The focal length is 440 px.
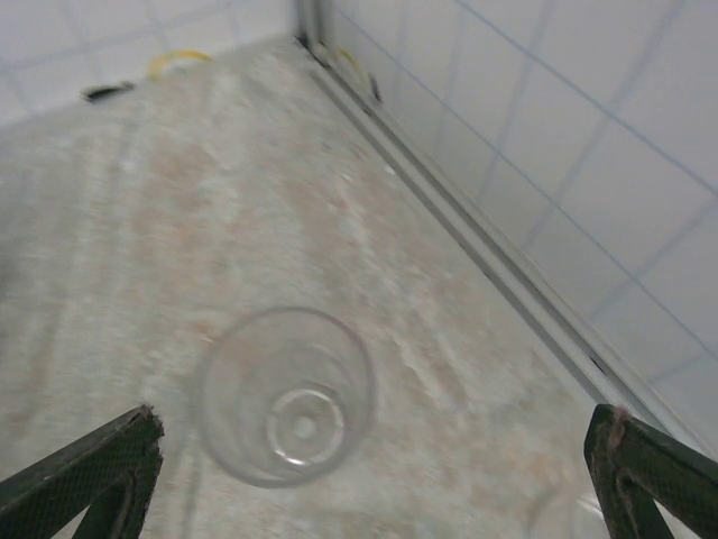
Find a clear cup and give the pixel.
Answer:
(286, 395)

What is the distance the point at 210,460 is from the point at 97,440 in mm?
217

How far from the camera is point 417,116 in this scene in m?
0.443

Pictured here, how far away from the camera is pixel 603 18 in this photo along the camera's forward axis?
23.9 cm

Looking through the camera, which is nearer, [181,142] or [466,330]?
[466,330]

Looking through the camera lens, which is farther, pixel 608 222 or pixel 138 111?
pixel 138 111

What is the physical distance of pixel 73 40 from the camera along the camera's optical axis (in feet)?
1.374

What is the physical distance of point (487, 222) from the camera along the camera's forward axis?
374 mm

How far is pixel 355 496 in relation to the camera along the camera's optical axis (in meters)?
0.257

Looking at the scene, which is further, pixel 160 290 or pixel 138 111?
pixel 138 111

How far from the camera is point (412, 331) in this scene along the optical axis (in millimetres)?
311

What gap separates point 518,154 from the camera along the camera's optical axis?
1.122 feet

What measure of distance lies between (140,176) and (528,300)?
0.342 m

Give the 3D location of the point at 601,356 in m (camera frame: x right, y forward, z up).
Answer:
(0.181, 0.330, -0.065)

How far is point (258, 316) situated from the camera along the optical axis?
0.316m

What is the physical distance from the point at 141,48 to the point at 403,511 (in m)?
0.495

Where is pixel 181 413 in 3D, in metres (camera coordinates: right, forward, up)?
(-0.117, 0.281, -0.092)

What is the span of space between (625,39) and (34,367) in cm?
41.7
